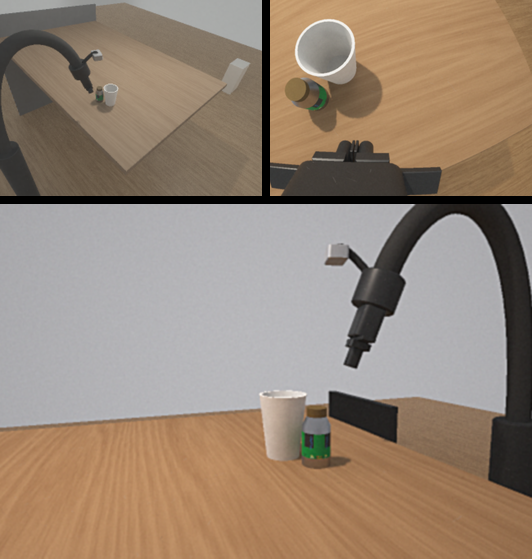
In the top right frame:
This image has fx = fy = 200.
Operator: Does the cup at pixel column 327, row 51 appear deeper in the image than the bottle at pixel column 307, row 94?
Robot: yes
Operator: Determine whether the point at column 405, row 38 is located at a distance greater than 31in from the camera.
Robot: no
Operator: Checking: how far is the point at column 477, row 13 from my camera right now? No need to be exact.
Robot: The point at column 477, row 13 sits about 0.36m away.
